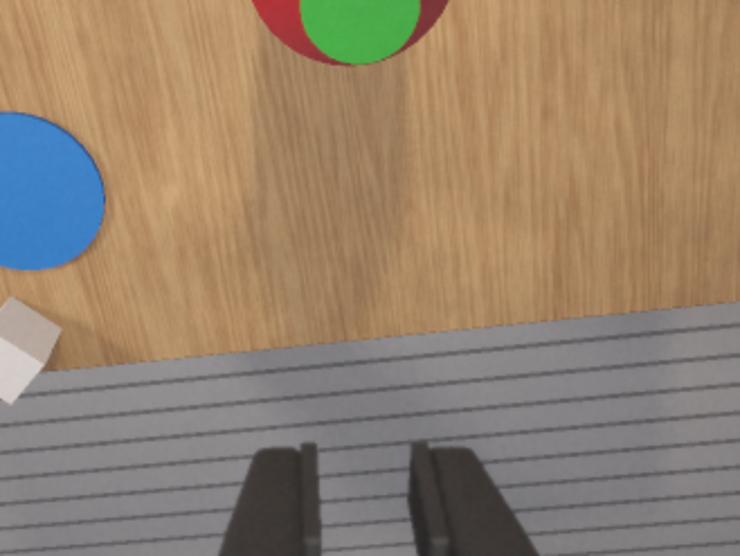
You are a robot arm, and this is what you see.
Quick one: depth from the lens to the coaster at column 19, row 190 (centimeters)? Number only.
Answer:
43.7
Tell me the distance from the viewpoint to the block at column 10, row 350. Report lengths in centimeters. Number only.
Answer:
45.2
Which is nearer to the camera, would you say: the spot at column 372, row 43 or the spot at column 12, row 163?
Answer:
spot at column 372, row 43
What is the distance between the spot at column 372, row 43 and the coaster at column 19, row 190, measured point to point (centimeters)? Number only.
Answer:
29.6
